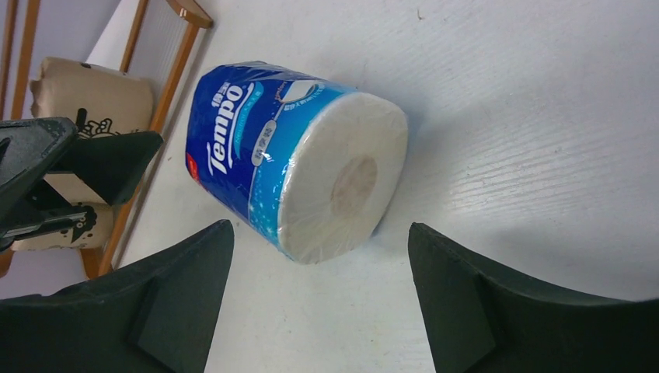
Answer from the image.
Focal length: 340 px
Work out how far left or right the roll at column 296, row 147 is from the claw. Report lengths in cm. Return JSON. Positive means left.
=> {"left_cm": 1.1}
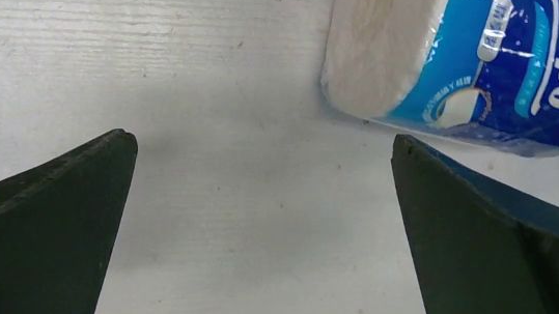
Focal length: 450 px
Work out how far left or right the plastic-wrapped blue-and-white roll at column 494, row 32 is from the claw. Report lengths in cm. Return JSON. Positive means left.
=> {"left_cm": -8.4}
